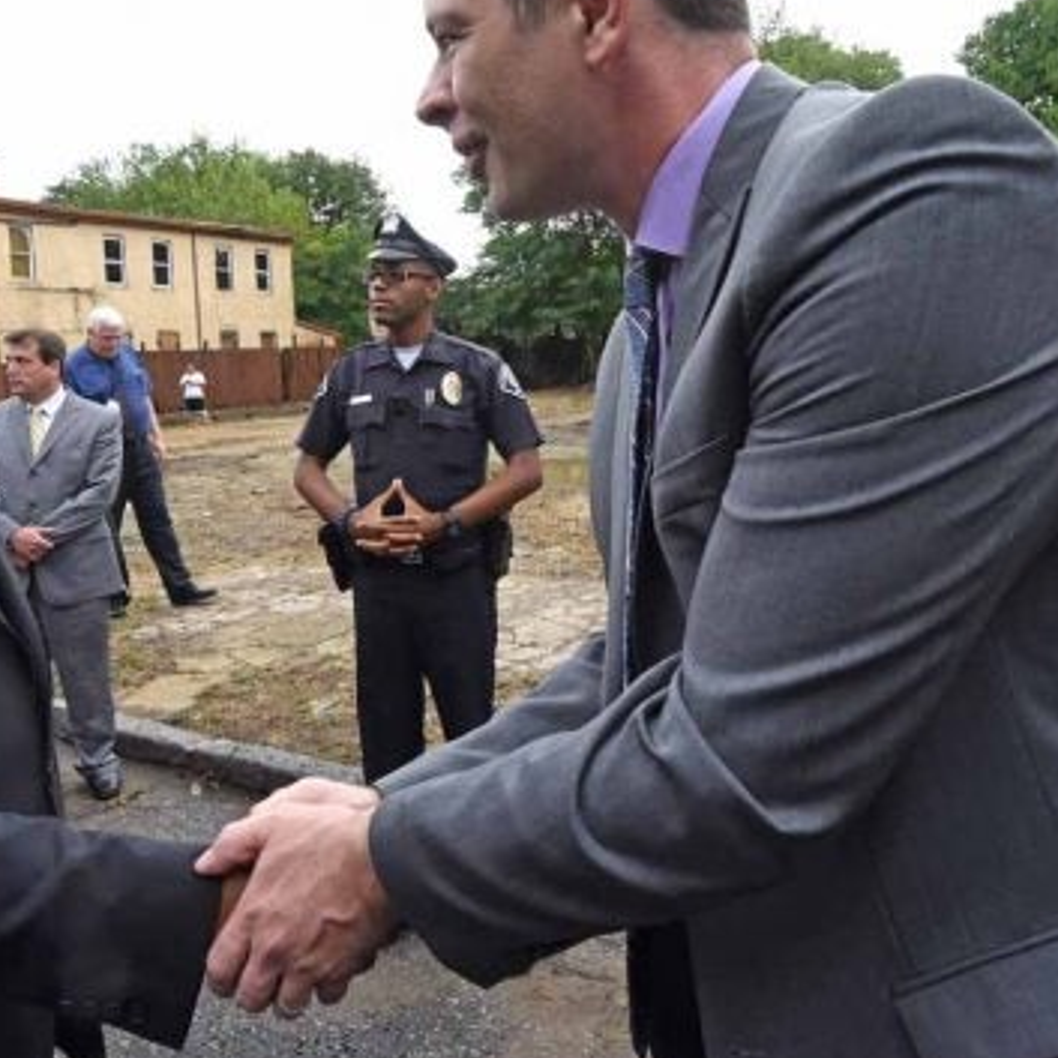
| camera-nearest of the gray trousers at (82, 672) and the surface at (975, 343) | surface at (975, 343) |
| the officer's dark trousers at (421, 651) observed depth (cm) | 439 |
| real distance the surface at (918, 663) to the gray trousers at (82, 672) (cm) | 396 |
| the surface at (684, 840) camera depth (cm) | 157 |
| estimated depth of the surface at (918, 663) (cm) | 155 |
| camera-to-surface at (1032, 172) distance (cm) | 156 |
